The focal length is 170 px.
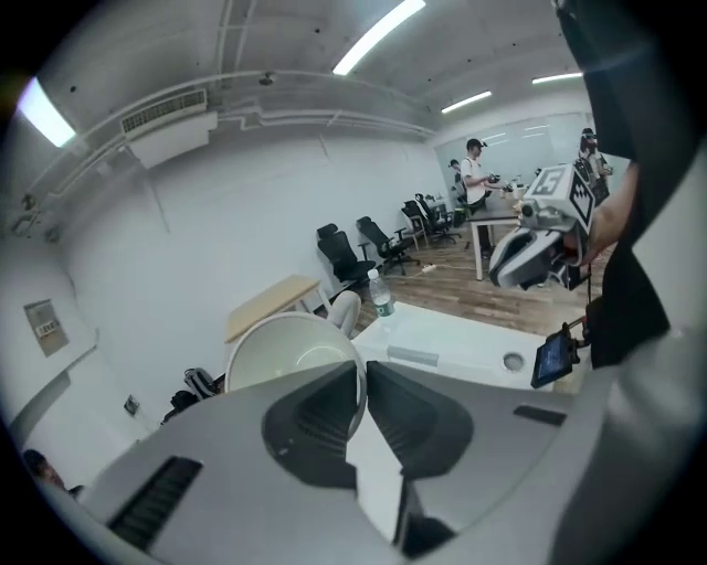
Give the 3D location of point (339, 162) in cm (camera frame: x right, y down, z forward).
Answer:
(-32.3, -213.1, 261.4)

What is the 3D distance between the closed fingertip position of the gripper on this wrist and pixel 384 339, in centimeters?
49.6

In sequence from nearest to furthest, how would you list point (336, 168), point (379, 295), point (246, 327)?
1. point (379, 295)
2. point (246, 327)
3. point (336, 168)

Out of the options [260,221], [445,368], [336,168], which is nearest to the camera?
[445,368]

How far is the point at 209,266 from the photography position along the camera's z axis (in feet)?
5.494

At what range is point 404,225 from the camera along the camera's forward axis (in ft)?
12.421

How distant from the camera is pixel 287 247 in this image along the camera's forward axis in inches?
89.72

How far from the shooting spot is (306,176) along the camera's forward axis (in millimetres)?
2309

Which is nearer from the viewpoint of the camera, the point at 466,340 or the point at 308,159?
the point at 466,340

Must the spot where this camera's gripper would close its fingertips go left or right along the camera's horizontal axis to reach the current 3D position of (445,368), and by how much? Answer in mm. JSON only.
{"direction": "right", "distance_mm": 230}

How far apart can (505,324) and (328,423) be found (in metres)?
1.768

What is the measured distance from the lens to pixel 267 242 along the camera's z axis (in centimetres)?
210.2

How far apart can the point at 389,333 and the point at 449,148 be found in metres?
5.758

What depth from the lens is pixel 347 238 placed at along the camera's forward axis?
2691 millimetres

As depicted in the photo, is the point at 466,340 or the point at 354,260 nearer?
the point at 466,340

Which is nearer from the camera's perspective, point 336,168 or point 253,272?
point 253,272

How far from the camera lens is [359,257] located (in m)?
3.052

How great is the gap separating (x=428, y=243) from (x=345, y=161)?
8.313 feet

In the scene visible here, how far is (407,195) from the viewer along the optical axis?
12.340ft

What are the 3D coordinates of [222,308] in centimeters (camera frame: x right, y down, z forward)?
(-175.1, 35.4, 180.3)

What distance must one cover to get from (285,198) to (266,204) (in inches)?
11.65

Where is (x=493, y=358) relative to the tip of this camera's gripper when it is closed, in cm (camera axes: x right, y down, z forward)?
(35.0, 15.0, 23.6)

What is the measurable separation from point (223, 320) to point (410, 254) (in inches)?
139.99

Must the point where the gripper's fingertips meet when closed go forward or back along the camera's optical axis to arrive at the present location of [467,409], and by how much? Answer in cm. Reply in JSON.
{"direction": "back", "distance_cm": 6.6}

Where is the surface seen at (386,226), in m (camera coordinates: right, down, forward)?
(0.603, -1.162, 3.421)

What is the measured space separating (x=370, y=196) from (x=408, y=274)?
5.585ft

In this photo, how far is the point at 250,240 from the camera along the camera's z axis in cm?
195.7
